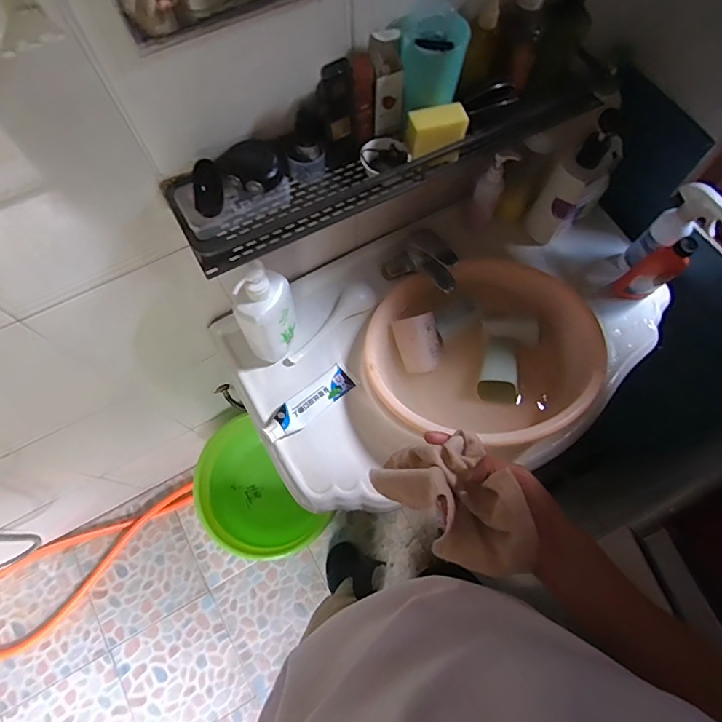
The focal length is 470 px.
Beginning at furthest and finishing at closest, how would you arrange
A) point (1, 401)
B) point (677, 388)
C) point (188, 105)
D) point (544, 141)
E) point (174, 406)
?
point (174, 406) > point (677, 388) > point (1, 401) > point (544, 141) > point (188, 105)

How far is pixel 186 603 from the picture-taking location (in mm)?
1399

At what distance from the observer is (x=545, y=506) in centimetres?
44.2

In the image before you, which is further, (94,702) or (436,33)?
(94,702)

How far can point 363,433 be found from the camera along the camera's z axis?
31.89 inches

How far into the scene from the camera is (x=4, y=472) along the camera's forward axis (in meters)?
1.003

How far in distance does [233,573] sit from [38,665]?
23.43 inches

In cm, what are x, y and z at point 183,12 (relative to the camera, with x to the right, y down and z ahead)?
(-36.5, -71.5, 97.3)

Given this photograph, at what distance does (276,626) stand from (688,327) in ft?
4.290

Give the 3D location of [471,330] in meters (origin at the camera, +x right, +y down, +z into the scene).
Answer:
(0.199, -0.055, 0.849)

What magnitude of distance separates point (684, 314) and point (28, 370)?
140.8 centimetres

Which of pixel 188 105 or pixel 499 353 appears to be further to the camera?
pixel 499 353

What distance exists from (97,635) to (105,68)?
1.535 m

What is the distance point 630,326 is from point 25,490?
1.300m

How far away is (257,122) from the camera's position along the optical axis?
1.811ft

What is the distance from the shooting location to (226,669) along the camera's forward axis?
4.414ft

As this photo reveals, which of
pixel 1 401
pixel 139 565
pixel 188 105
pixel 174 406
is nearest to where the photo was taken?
pixel 188 105

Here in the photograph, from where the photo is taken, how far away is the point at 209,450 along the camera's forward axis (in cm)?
123.1

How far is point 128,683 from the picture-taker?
135.0 cm

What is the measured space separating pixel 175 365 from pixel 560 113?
107.6 cm

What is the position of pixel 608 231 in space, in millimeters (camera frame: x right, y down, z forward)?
(487, -254, 932)

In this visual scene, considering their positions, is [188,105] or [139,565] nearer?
[188,105]

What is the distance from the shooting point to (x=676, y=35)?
0.709 m
